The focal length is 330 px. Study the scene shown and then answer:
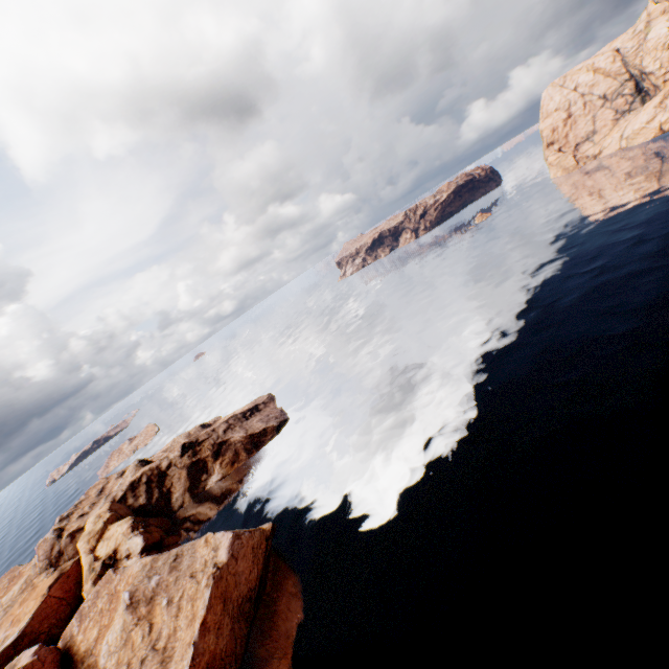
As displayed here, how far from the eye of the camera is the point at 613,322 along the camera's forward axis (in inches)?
1663

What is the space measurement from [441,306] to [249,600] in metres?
65.0

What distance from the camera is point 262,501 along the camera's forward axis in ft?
174

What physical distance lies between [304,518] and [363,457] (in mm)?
11187

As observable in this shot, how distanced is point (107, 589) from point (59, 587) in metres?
16.0

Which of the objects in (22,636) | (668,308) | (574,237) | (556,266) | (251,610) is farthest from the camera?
(574,237)

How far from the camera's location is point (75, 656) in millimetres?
38906

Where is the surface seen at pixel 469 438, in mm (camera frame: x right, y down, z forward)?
(16010, 12301, 39562)

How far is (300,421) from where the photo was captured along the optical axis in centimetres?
6962

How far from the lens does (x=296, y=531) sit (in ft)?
141

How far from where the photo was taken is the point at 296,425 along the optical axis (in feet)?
227

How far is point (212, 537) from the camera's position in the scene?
129ft

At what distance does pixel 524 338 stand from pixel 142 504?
251 feet

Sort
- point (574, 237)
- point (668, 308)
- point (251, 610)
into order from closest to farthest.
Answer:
point (251, 610), point (668, 308), point (574, 237)

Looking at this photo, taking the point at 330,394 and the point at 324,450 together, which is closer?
the point at 324,450

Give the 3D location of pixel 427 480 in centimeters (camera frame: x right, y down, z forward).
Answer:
(1052, 1658, 3803)

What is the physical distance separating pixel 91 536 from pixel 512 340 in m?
76.4

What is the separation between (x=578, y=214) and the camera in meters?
78.1

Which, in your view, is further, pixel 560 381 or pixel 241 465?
pixel 241 465

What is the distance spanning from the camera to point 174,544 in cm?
5656

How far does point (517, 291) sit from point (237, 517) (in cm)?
6350

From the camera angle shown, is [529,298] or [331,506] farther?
[529,298]

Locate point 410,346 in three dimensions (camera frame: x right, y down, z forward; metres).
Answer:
(15.87, 2.52, 70.06)
